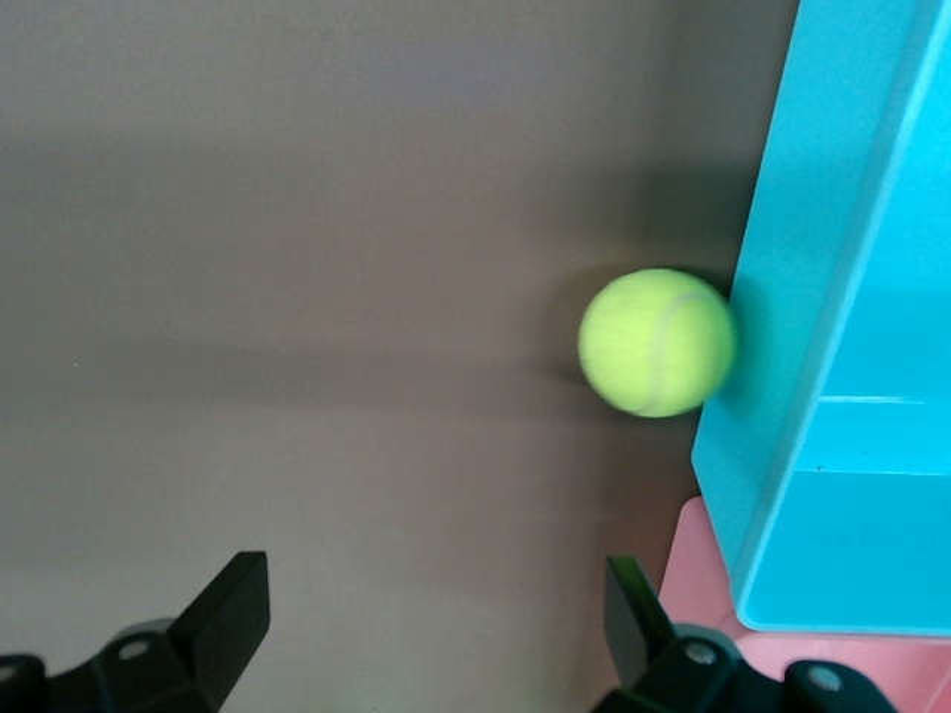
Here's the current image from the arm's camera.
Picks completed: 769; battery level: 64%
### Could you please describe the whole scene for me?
A yellow-green tennis ball rests on a plain greyish surface, right beside a bright blue container. Part of a pink object shows beneath the container's lower corner. Two black gripper fingers reach in from the bottom edge.

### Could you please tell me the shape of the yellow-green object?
It is round, like a sphere.

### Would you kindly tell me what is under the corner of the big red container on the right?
The big container is blue, not red; something pink is there.

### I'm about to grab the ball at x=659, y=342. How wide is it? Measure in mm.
68

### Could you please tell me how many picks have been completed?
769 picks have been completed.

